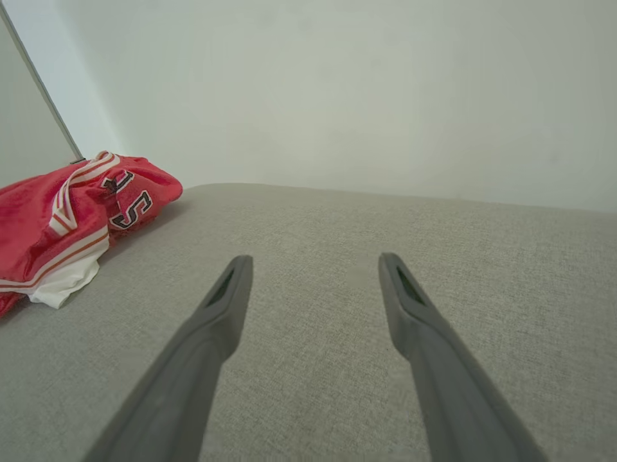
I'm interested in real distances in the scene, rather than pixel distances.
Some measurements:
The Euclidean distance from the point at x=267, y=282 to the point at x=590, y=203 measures 442mm.
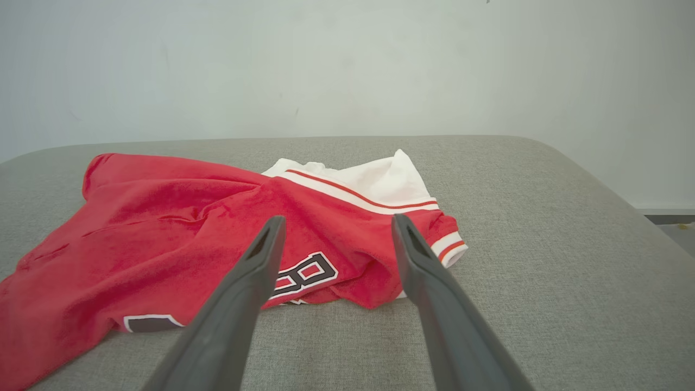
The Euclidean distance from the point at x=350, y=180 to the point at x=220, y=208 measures 119mm.
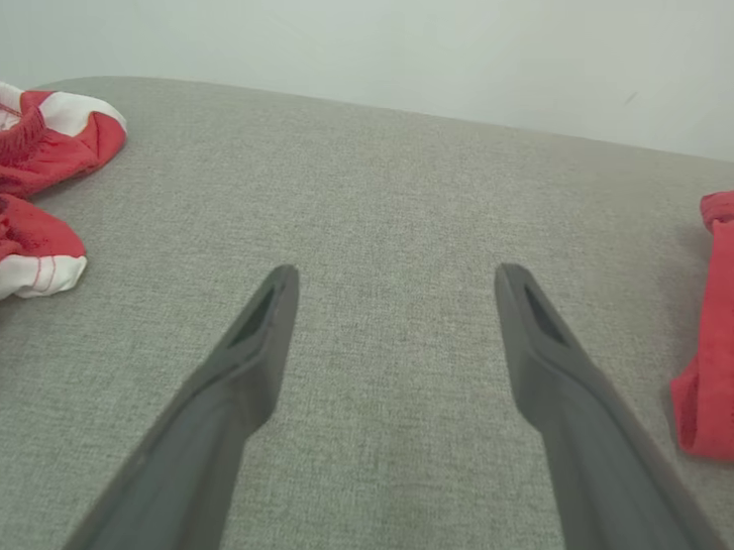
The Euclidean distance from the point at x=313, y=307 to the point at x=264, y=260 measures 38mm.
